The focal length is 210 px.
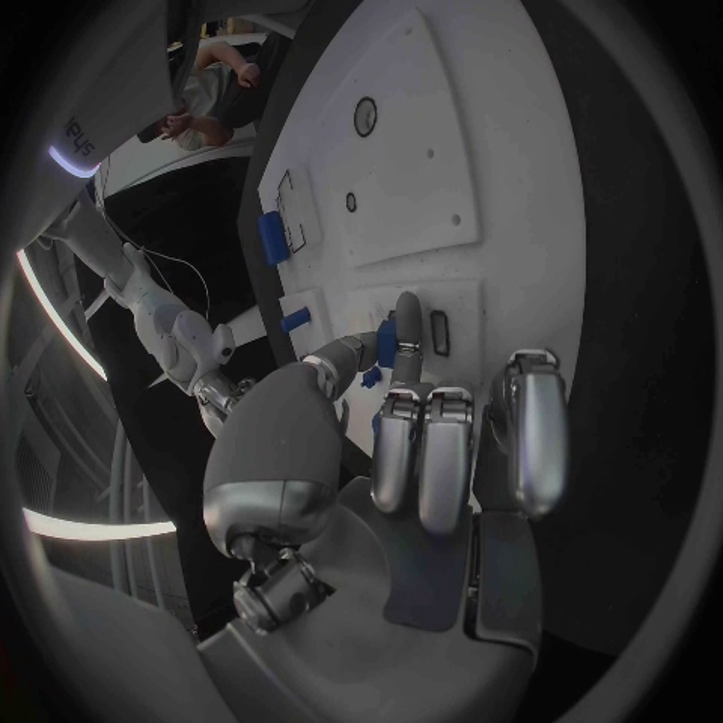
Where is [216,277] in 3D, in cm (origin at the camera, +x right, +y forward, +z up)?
(-117.8, 132.2, 55.8)

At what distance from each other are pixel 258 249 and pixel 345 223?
363 millimetres

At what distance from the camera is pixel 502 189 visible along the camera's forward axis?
0.063 meters

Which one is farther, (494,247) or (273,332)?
(273,332)

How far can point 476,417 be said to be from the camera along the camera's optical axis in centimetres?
12.1

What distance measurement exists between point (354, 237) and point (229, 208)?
1.764m

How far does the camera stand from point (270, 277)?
0.392m

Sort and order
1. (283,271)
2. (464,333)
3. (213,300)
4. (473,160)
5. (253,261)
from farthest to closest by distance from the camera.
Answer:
(213,300) → (253,261) → (283,271) → (464,333) → (473,160)

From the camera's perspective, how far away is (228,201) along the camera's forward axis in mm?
1190

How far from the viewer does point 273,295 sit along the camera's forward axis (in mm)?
415

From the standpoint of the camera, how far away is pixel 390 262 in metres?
0.132

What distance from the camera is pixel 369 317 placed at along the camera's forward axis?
6.35 inches

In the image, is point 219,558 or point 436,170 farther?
point 219,558

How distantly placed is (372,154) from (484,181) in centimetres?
6.6

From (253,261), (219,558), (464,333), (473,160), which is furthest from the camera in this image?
(219,558)

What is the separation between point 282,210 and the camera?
20.2 centimetres

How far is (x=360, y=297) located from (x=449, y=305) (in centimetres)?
7.9

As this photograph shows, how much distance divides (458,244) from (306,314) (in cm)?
19.4

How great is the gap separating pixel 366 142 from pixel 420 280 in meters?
0.078

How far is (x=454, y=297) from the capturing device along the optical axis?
0.097 metres

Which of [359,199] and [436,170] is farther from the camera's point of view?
[359,199]

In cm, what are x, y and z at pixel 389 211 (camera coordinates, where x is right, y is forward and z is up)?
(1.5, 10.6, 7.2)

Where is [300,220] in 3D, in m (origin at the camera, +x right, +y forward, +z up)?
(-0.059, 0.169, 0.109)
